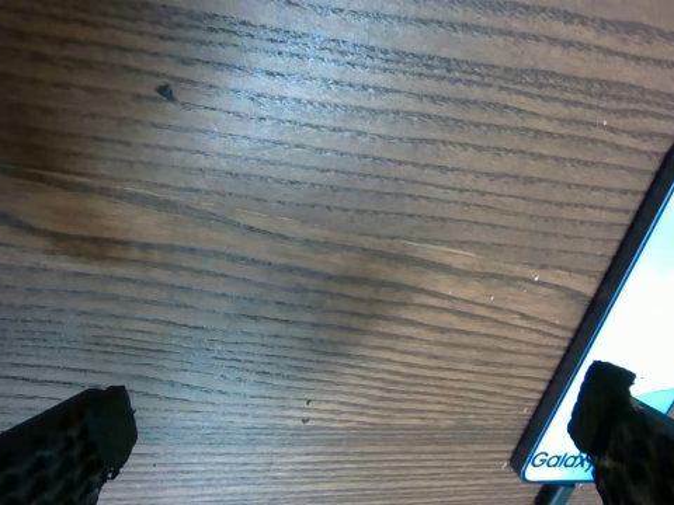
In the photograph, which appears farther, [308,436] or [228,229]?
[308,436]

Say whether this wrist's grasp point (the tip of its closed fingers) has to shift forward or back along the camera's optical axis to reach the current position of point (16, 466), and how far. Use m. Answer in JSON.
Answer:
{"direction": "back", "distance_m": 0.029}

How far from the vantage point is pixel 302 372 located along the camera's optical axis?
0.15 meters

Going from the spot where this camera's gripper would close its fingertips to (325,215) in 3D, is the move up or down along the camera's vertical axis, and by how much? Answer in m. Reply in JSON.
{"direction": "up", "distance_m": 0.045}

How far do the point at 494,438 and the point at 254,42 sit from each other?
0.591 feet

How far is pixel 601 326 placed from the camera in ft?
0.59

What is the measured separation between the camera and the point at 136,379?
0.13 metres

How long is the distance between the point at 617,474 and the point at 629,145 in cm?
12.2

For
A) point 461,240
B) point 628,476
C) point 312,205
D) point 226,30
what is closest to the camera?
point 628,476

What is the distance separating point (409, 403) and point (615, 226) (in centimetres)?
10.4

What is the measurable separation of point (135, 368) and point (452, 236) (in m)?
0.11

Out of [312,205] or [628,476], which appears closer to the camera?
[628,476]

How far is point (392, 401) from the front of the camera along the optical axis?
169mm

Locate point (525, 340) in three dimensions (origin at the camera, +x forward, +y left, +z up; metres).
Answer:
(0.180, -0.075, -0.035)

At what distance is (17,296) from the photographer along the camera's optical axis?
0.12 meters

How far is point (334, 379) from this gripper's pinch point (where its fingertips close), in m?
0.06

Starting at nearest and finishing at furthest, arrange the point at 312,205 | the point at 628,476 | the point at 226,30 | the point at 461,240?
the point at 628,476 → the point at 226,30 → the point at 312,205 → the point at 461,240

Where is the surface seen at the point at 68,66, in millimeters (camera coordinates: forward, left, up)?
(101, 60, 41)

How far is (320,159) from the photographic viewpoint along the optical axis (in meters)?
0.13

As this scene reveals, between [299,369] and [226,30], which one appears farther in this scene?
[299,369]

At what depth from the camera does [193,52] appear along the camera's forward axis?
0.352 feet

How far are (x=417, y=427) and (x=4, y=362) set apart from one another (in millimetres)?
139

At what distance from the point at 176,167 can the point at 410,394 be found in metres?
0.12

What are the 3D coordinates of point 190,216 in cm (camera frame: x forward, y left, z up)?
(12.1, 3.9, 1.0)

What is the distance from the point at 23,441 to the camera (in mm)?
70

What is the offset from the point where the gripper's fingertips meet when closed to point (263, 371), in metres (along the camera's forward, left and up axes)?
(0.051, 0.023, -0.004)

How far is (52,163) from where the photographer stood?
10.7 centimetres
